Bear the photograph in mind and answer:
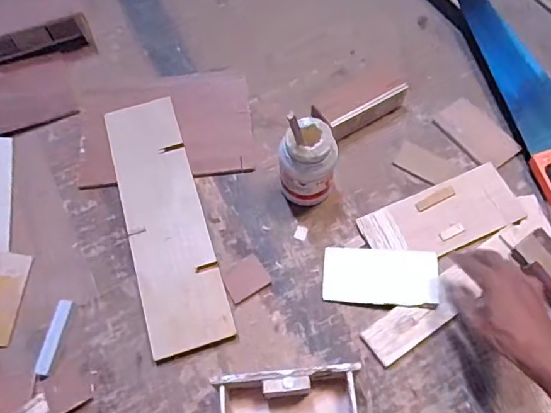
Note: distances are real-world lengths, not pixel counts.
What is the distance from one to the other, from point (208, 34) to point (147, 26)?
11.5 cm

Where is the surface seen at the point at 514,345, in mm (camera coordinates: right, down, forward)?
(239, 139, 465)

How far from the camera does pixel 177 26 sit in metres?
0.877

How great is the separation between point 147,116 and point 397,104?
1.351ft

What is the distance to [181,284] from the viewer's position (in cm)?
65.1

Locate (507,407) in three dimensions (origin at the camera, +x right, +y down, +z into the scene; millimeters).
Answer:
(294, 254, 590)

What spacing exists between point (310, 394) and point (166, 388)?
0.189 meters

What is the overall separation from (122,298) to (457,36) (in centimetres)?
73.0

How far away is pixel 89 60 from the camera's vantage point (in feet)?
2.799

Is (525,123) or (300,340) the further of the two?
(525,123)

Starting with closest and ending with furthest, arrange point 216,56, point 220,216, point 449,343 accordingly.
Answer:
1. point 449,343
2. point 220,216
3. point 216,56

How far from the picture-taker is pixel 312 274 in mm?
671

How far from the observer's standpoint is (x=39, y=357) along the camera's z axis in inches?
24.41

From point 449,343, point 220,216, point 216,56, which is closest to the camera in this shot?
point 449,343

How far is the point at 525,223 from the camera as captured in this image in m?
0.683

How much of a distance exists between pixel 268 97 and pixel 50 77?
0.391 meters

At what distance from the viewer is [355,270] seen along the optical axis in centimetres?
66.6

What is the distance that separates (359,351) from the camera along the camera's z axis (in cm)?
62.3

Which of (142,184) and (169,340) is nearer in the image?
(169,340)

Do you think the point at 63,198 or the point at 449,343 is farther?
the point at 63,198

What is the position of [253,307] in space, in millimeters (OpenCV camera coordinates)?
(-31, 142, 656)

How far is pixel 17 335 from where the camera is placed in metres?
0.646

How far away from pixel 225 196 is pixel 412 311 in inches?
12.68
